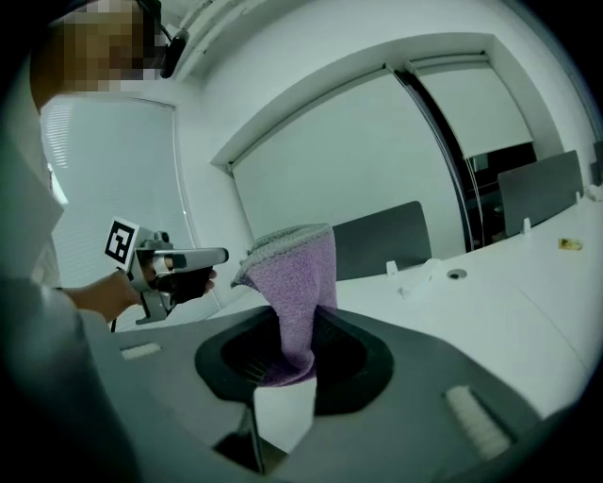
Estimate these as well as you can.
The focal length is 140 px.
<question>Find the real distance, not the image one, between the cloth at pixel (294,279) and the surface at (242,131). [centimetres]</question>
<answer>approx. 109.4 cm</answer>
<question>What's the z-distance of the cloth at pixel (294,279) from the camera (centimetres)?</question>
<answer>approx. 9.0 cm</answer>
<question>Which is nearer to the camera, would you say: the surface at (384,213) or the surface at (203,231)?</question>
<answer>the surface at (384,213)</answer>
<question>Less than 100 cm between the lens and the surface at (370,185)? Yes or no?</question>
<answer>yes</answer>
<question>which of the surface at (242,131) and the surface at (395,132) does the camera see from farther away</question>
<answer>the surface at (242,131)</answer>
